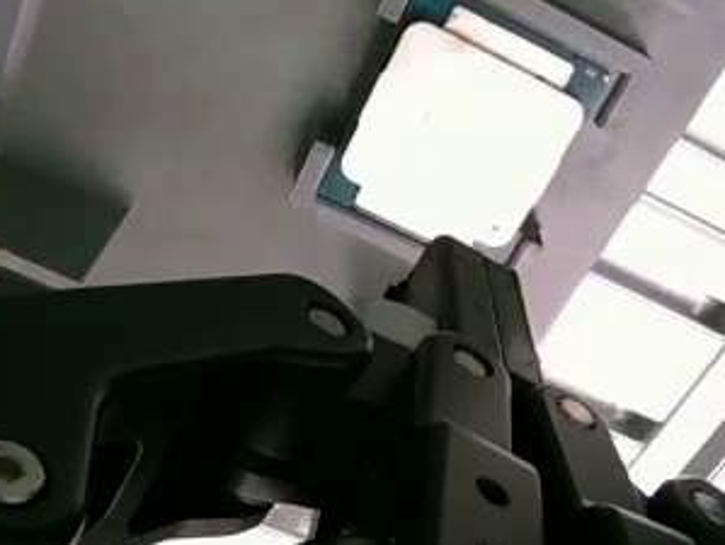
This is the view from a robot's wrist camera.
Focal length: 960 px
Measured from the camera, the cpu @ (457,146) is 8 inches away.
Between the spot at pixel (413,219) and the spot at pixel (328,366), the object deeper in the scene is the spot at pixel (413,219).
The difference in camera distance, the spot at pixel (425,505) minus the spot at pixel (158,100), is -6 inches.
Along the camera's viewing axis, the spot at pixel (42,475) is 3 inches out.
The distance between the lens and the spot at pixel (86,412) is 3 inches.
